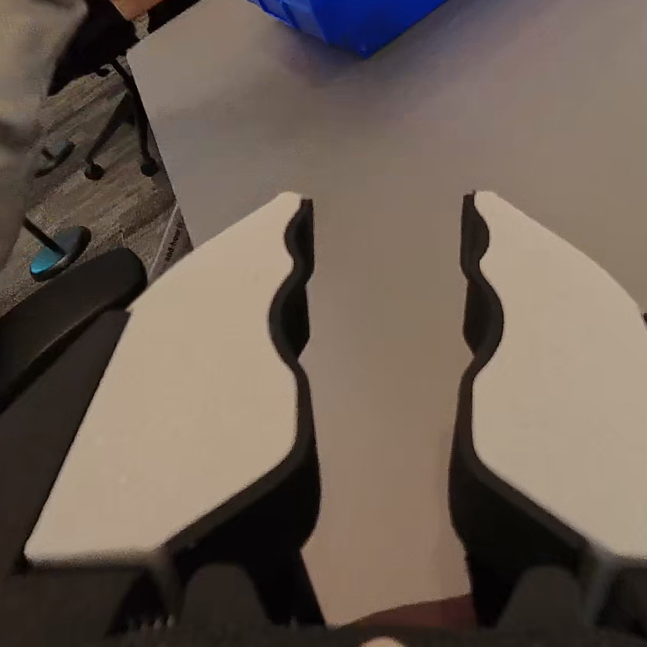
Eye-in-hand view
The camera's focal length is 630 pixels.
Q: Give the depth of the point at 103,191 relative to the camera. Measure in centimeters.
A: 252.3 centimeters
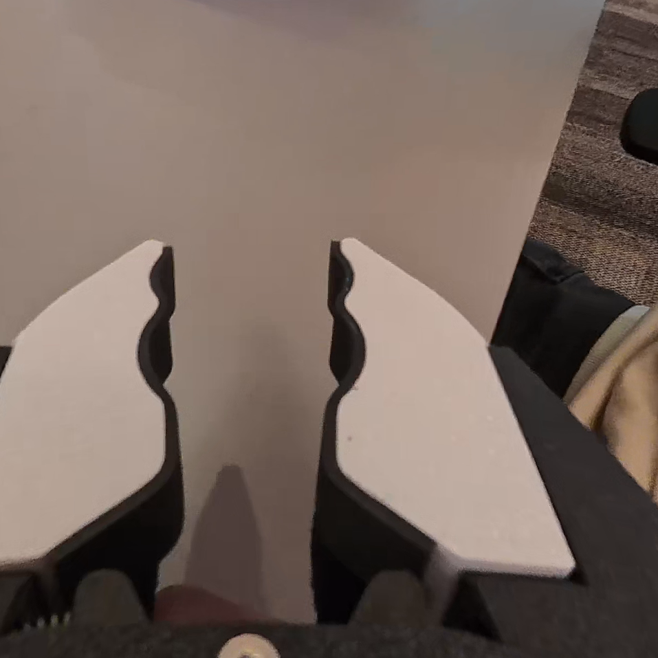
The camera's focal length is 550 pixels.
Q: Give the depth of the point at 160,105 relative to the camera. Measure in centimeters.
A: 27.6 centimeters
